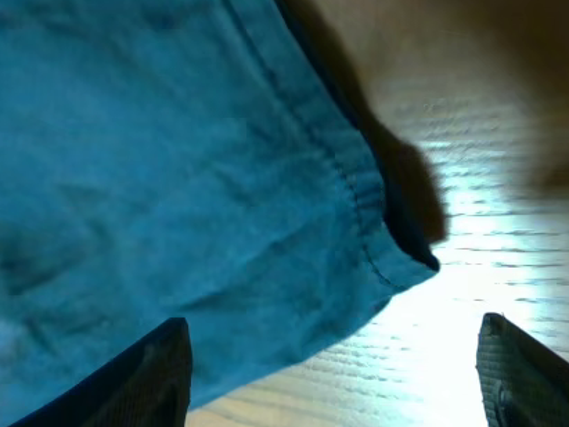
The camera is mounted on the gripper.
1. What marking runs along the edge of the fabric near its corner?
A line of stitching
2. On the wrist camera, does the arm need to shift up or down to be pointed dead at the dark blue garment located at (100, 121)?
up
3. Where's the dark blue garment located at (100, 121) relative to the claw, left or right?
left
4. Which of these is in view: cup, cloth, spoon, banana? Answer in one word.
Cloth
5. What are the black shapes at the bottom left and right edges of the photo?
They look like the tips of the gripper's fingers.
6. How far should I advance the hand so its fingertips are level with the dark blue garment located at (100, 121)? Give it in cm. Roughly is fine. Just the number.
8
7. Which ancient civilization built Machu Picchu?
The Inca
